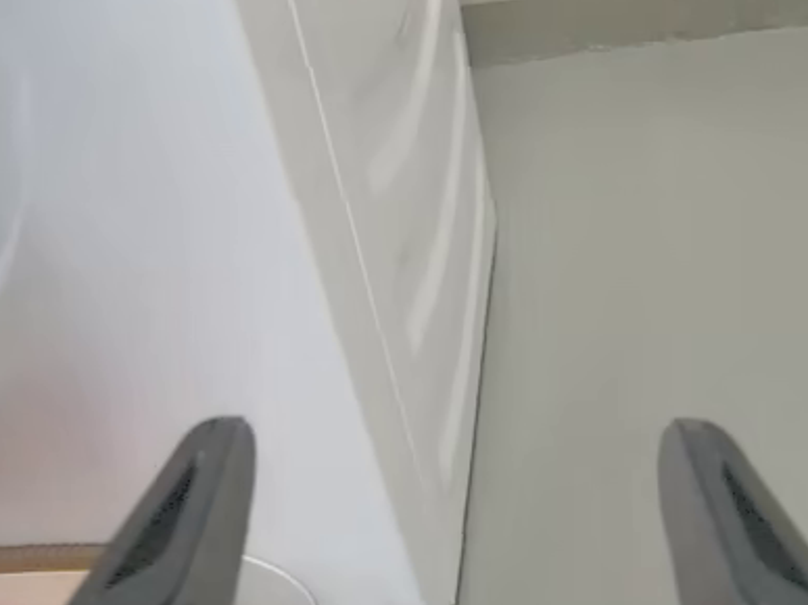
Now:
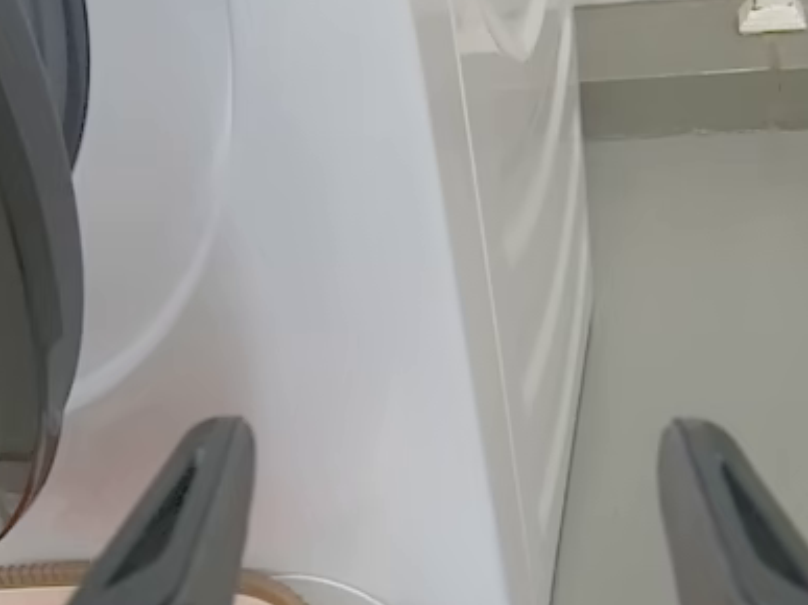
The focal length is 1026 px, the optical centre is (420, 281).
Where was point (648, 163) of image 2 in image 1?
[543, 86]
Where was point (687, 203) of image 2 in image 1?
[590, 122]
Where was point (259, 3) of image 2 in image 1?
out of view
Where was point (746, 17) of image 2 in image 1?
out of view
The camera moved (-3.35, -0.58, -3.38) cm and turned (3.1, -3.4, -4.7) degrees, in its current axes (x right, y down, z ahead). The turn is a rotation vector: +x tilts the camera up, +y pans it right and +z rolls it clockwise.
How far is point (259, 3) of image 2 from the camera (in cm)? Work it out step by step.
In image 1: out of view, so can't triangulate
Estimated depth ≈ 34.9 cm
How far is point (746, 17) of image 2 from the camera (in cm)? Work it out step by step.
In image 1: out of view, so can't triangulate
Estimated depth ≈ 112.2 cm
